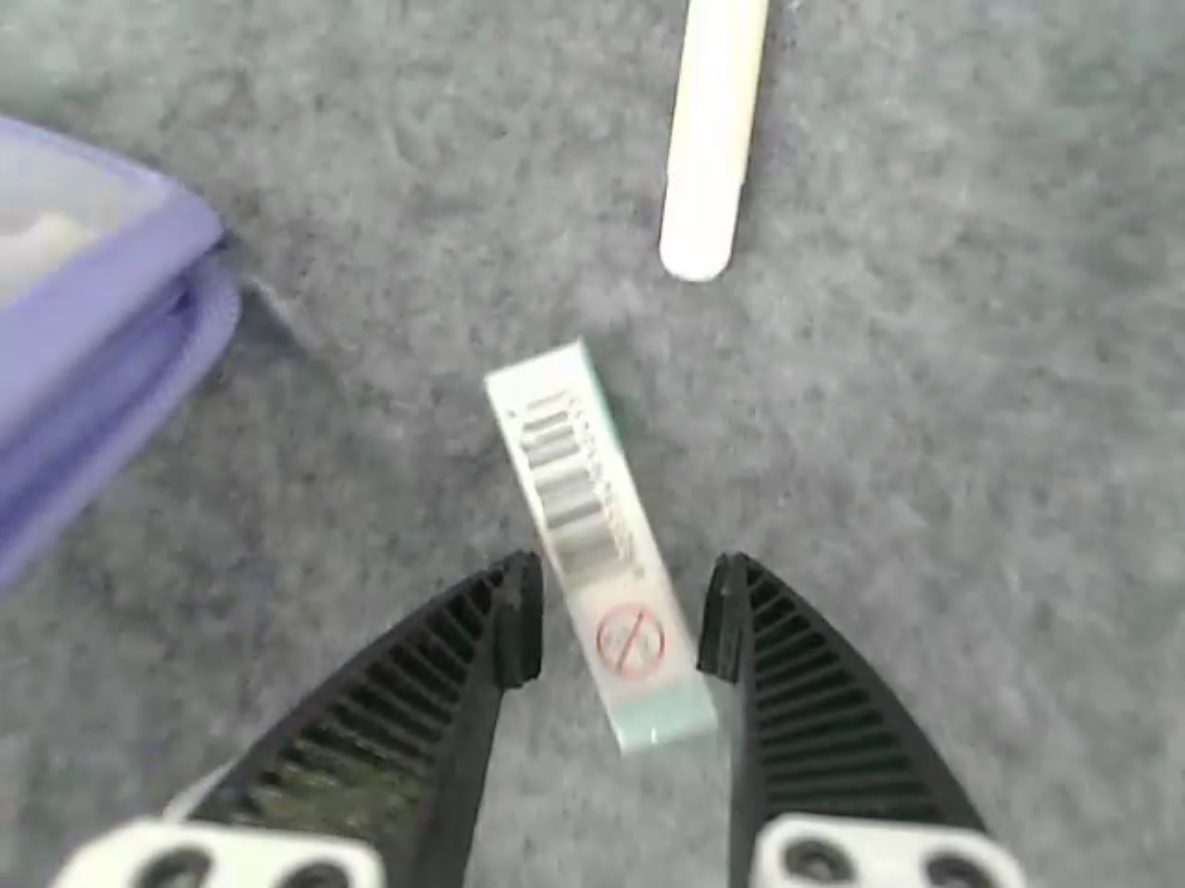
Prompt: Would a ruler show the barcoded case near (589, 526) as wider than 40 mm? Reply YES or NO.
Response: NO

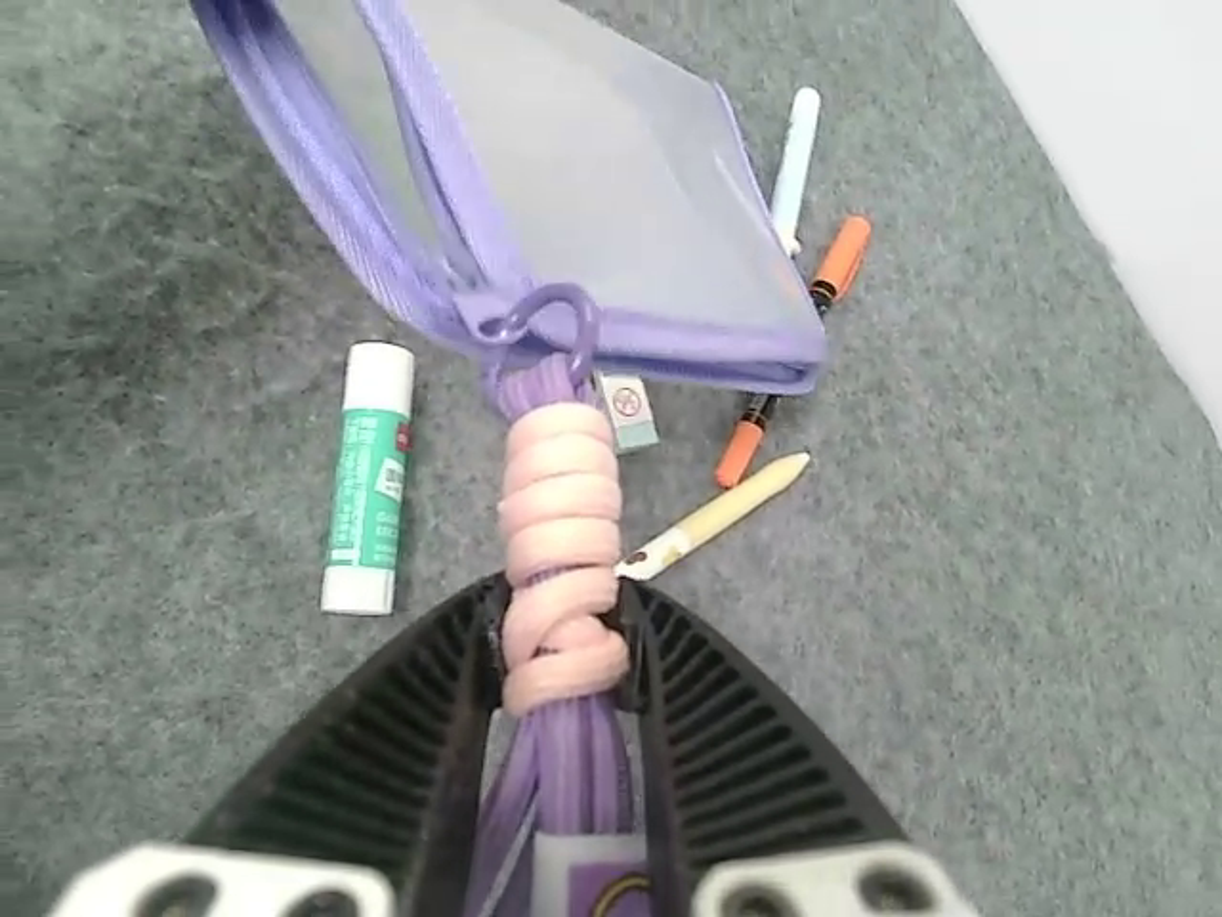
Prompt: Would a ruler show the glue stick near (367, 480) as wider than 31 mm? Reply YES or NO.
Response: NO

